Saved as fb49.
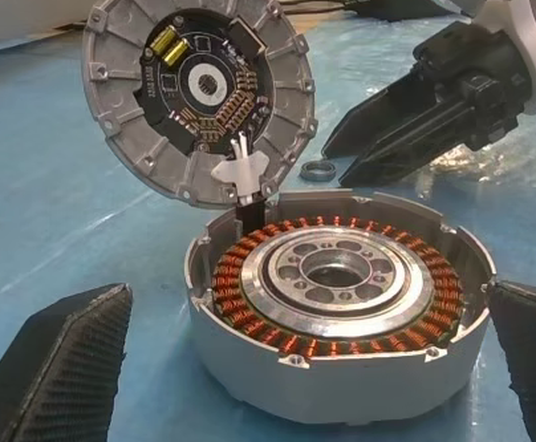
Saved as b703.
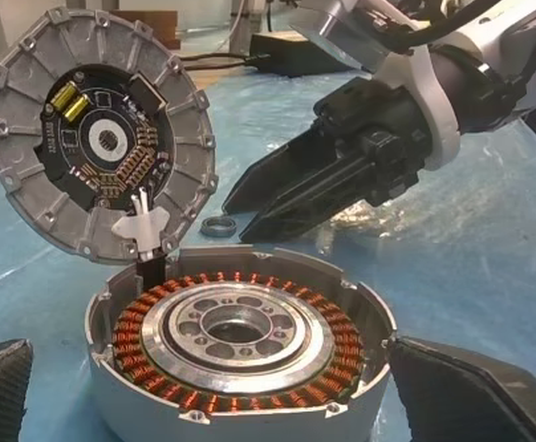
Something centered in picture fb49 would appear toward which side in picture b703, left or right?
Left.
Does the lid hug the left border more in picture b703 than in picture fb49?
Yes.
